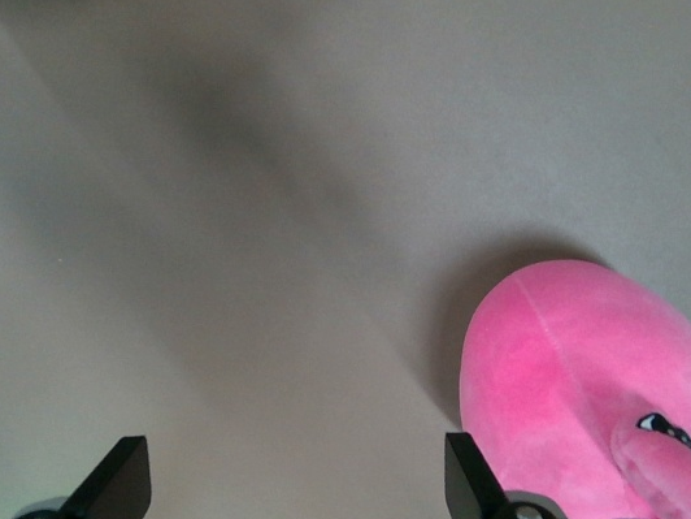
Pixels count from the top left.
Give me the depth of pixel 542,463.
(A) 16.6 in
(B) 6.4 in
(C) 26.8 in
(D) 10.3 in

(D)

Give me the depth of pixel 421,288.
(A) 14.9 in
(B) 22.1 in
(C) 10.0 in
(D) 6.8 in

(A)

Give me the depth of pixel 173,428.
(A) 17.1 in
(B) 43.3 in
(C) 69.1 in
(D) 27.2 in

(A)

